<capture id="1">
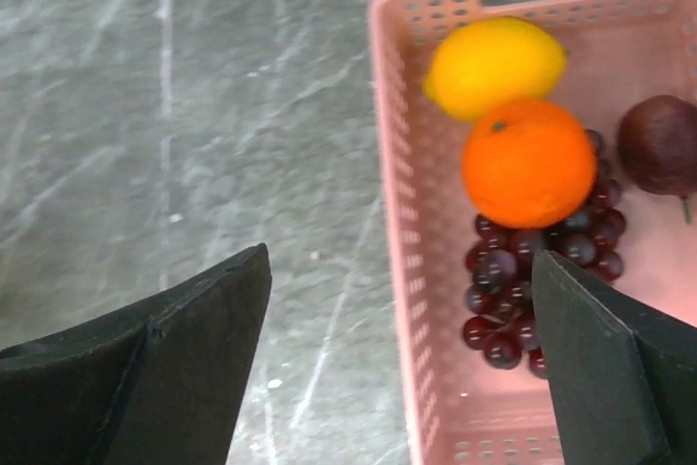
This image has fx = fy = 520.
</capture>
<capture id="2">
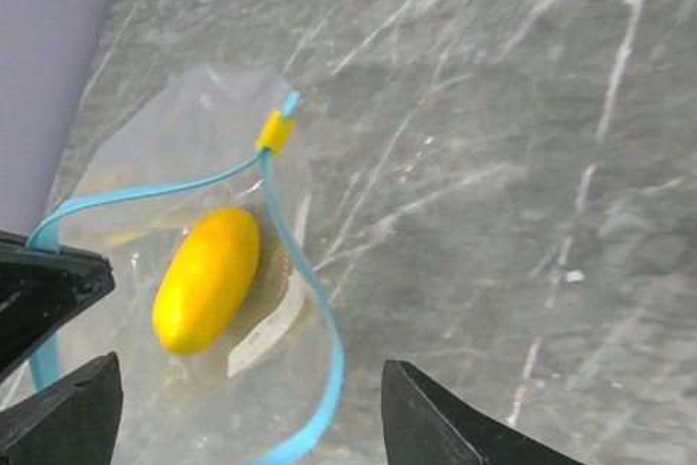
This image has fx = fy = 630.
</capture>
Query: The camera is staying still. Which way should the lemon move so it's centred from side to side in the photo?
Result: Right
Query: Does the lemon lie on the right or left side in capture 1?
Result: Right
